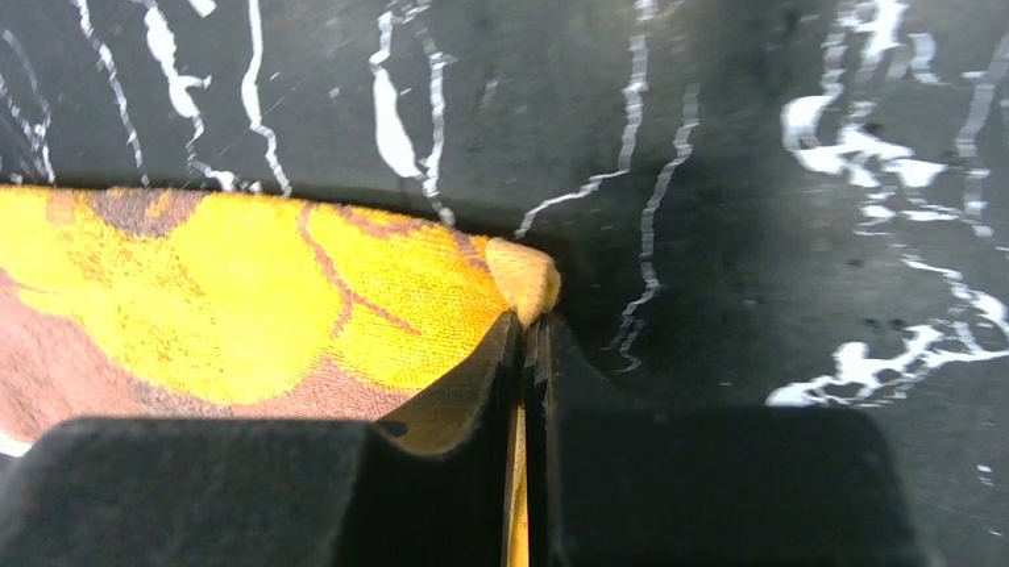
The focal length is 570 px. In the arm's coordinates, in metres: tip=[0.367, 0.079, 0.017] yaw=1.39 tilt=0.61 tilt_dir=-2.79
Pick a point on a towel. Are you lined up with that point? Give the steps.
Towel: pixel (203, 304)
Where the gripper would land if it went straight down: (532, 316)
Gap right in the picture: about -0.112 m
Gap up in the picture: about -0.011 m (measured in the arm's xy plane; from this camera angle, the point appears above the landing spot)
Picture right, in the arm's axes = (cos(yaw), sin(yaw)) = (cos(1.39), sin(1.39)) = (0.180, 0.984)
Picture up, in the arm's axes = (-sin(yaw), cos(yaw)) = (-0.984, 0.180)
Move = gap right * picture right + gap up * picture up = -0.112 * (0.180, 0.984) + (-0.011) * (-0.984, 0.180) = (-0.009, -0.112) m
New position = tip + move = (0.367, 0.079) + (-0.009, -0.112) = (0.358, -0.033) m
Length of the move = sqrt((-0.009)^2 + (-0.112)^2) = 0.112 m
Lined up (within 0.02 m)? 0.112 >= 0.02, so no
